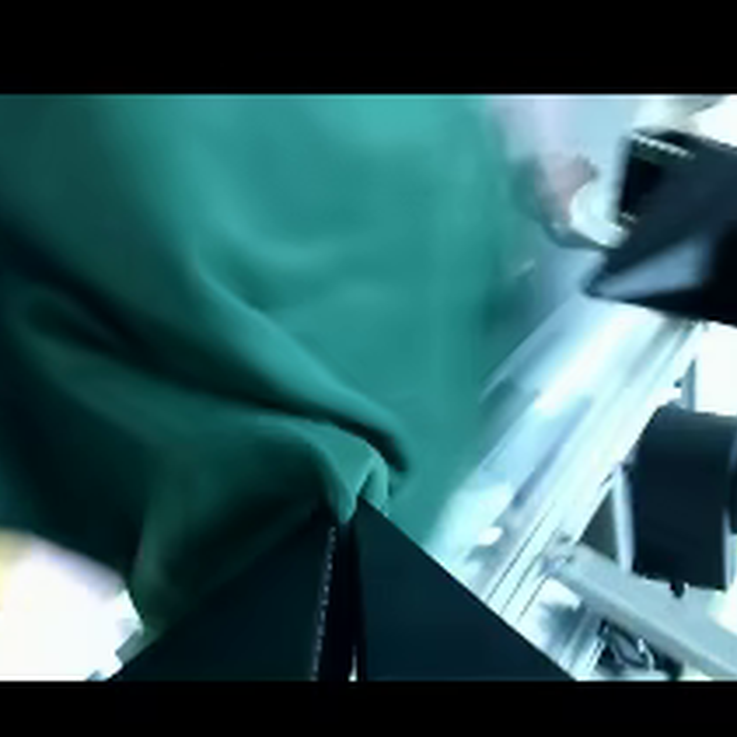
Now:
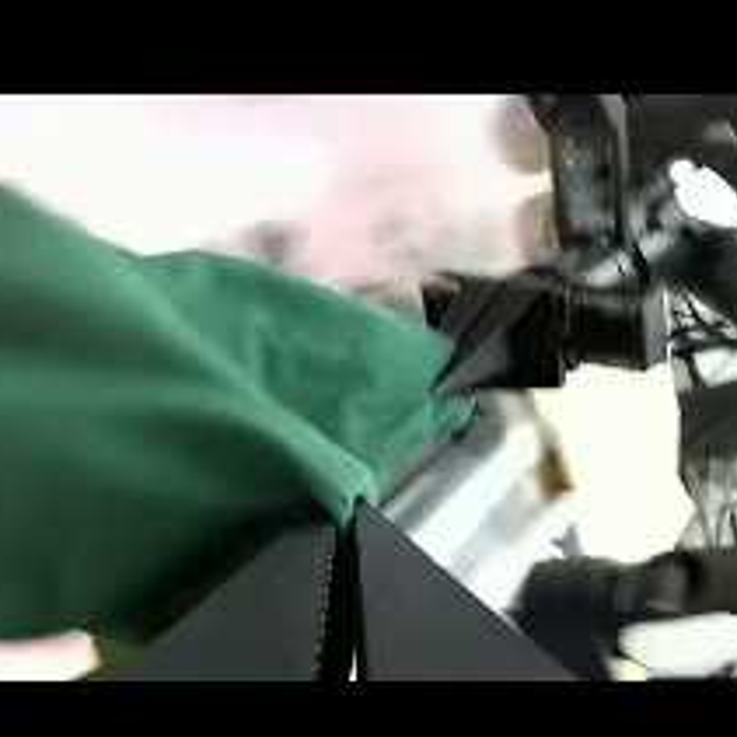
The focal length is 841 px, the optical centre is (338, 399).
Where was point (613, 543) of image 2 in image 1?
[725, 381]
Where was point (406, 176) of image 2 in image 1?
out of view
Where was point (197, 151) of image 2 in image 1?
out of view
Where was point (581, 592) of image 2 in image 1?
[713, 463]
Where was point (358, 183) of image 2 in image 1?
out of view
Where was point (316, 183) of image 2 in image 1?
out of view
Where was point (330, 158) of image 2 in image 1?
out of view
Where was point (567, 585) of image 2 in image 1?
[698, 451]
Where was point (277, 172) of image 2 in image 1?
out of view
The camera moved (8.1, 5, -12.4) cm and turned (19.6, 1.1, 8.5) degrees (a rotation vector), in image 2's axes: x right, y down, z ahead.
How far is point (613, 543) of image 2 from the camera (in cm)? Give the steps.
Match in image 1: (725, 381)
Lens distortion: small
With the camera's turn undone = (725, 381) rotated by (-19.6, -1.1, -8.5) degrees = (736, 616)
Disparity in x = 736 - 613 = 123 px
Pixels from centre = 736 - 338 = 398 px
Depth = (focal length * move right - pixels from centre * move ahead) / disparity = (841 * 8.1 - 398 * (-12.4)) / 123 = (6812.1 - (-4935.2)) / 123 = 11747.3 / 123 = 95.5 cm
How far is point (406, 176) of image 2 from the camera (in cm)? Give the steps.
Match in image 1: out of view, so can't triangulate
Estimated depth ≈ 79.9 cm
